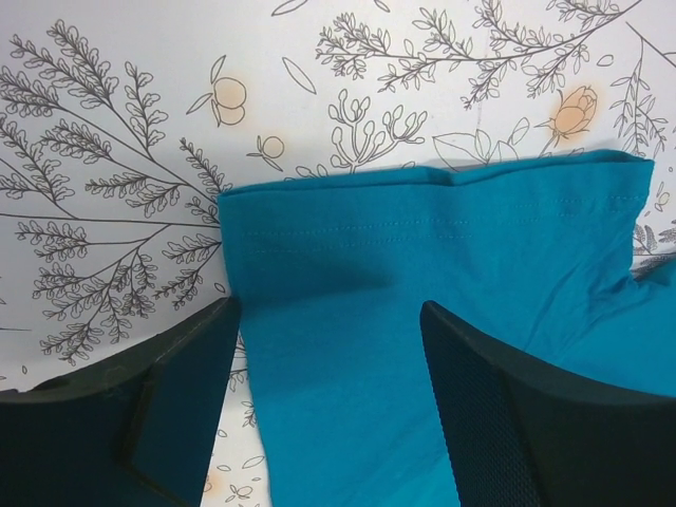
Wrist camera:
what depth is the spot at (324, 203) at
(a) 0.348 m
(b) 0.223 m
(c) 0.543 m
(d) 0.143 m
(d) 0.143 m
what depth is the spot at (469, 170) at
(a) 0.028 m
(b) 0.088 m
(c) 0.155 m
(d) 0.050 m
(c) 0.155 m
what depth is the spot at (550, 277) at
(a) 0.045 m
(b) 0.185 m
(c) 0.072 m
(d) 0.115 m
(b) 0.185 m
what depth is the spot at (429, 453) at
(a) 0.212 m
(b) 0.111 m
(a) 0.212 m
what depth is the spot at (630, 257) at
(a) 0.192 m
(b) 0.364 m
(a) 0.192 m
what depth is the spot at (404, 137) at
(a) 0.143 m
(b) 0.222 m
(a) 0.143 m
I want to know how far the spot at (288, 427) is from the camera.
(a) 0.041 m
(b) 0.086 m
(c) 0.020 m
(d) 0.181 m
(d) 0.181 m
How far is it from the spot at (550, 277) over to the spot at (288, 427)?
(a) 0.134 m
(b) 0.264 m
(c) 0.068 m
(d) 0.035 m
(a) 0.134 m
